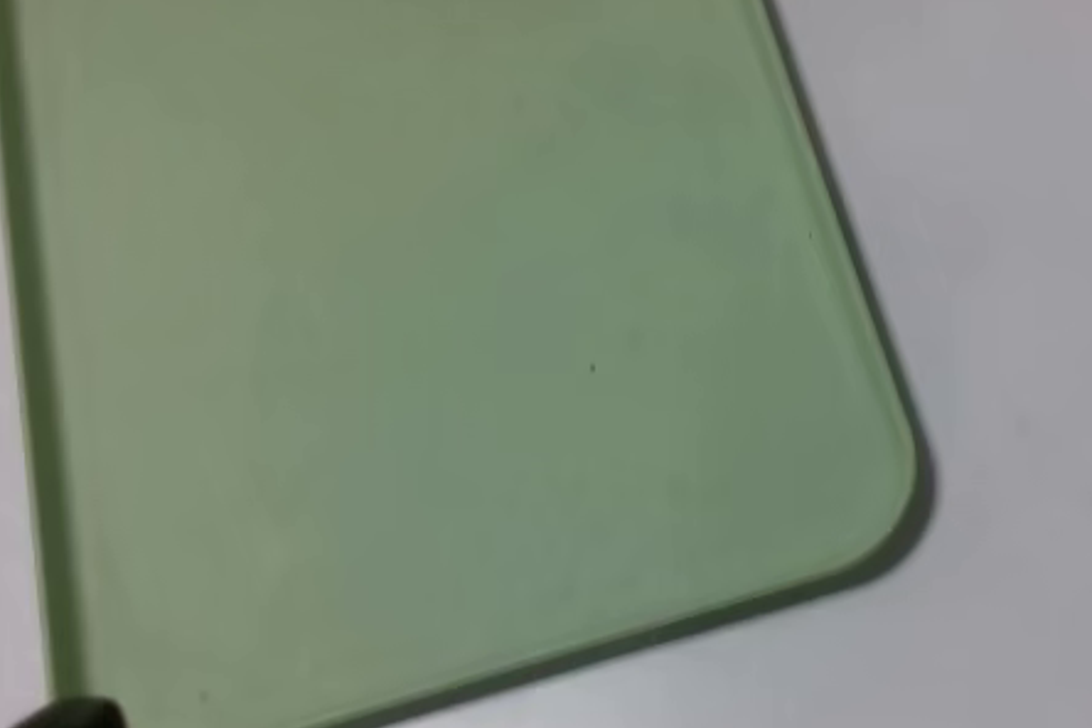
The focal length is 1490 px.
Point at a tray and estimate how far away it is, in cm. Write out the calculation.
Position in the image: (436, 266)
Edges: (13, 311), (840, 225)
Span in pixels = √((840 - 13)² + (311 - 225)²) = 831 px
Physical span ≈ 27.8 cm
Distance = focal length · physical span / span in pixels = 1490 · 27.8 / 831 = 49.8 cm
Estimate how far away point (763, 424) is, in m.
0.447
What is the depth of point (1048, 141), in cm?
46.3
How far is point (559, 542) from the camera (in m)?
0.447
